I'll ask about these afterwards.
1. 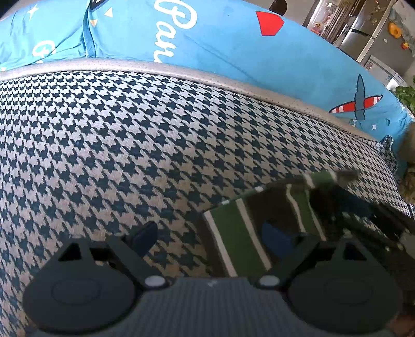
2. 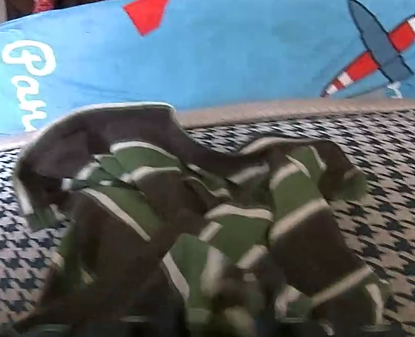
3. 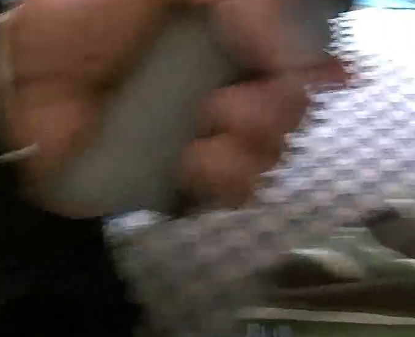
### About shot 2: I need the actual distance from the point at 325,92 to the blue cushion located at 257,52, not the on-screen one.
10.1cm.

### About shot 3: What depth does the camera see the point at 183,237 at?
29.7cm.

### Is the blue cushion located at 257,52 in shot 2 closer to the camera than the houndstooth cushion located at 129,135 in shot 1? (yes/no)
No.

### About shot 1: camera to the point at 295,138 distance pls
29.6cm.

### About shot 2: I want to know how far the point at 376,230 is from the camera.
24.7cm.

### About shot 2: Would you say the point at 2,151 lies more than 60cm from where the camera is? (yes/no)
No.

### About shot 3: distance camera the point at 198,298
25.2cm.

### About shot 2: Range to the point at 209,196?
24.3cm.

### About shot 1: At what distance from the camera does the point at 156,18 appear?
24.4cm.

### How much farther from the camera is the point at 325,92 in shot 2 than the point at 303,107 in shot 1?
10.3cm.

